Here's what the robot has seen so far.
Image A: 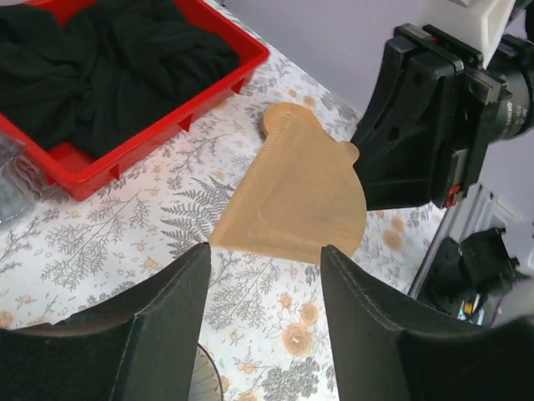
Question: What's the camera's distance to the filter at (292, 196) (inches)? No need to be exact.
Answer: 9 inches

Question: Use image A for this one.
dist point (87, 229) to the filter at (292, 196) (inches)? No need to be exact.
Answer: 14 inches

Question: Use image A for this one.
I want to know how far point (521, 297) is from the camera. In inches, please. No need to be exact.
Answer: 26 inches

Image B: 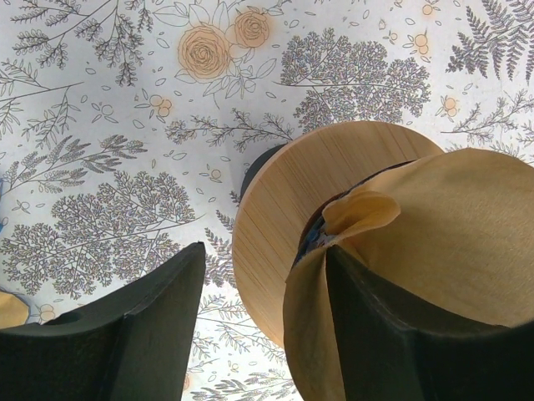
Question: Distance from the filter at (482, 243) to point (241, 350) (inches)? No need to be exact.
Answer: 10 inches

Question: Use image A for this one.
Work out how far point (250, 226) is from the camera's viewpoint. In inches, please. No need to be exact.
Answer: 9 inches

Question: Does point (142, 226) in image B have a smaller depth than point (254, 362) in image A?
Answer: yes

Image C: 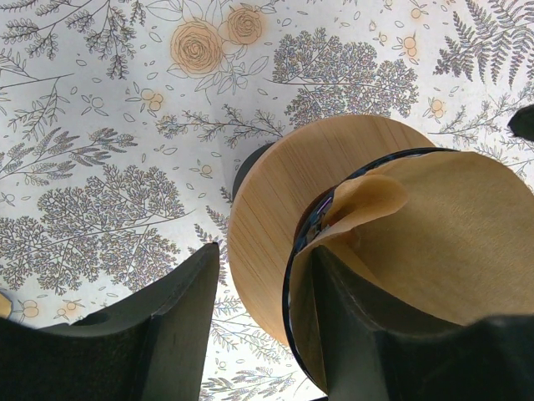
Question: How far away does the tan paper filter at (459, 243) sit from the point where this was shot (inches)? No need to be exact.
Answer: 5 inches

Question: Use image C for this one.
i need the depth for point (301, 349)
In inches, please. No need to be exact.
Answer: 5 inches

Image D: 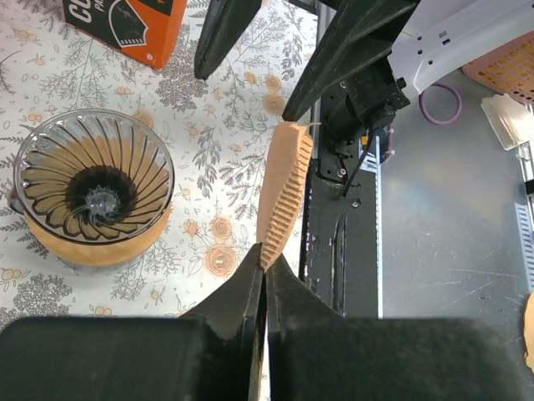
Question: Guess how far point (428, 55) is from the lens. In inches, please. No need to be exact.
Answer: 17 inches

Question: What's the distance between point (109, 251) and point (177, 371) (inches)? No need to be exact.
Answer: 11 inches

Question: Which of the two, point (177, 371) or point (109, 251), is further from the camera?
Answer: point (109, 251)

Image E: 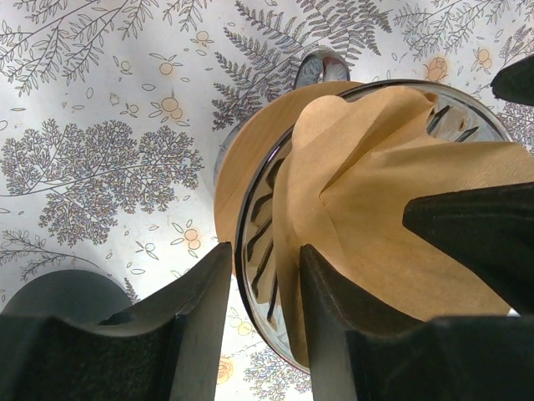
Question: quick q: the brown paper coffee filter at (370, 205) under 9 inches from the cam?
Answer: yes

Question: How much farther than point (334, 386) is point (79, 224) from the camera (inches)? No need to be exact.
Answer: 7 inches

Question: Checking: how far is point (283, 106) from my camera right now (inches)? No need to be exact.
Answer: 6 inches

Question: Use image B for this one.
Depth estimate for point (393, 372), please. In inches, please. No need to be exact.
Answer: 3 inches

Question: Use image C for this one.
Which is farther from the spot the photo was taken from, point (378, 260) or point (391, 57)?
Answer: point (391, 57)

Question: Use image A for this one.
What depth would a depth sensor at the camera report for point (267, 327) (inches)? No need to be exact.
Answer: 19 inches

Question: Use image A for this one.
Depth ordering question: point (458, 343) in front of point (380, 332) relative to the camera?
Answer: yes

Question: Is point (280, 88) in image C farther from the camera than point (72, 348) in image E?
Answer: yes

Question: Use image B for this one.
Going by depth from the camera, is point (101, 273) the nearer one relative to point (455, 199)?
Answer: no

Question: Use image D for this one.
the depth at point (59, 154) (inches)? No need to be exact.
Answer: 11 inches

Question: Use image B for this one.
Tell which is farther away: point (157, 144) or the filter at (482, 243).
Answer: point (157, 144)

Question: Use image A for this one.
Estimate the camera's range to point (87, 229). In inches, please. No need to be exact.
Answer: 18 inches

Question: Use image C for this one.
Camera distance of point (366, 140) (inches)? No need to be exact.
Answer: 6 inches

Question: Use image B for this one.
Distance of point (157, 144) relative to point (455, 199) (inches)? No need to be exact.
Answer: 9 inches

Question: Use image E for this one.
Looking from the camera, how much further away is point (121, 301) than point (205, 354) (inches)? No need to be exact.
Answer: 7 inches

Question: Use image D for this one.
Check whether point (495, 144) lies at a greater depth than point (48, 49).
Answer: yes

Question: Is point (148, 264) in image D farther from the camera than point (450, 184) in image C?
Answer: yes

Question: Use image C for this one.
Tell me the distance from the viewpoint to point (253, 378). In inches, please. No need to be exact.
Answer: 13 inches

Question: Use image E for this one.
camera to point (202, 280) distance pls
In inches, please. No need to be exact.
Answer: 4 inches

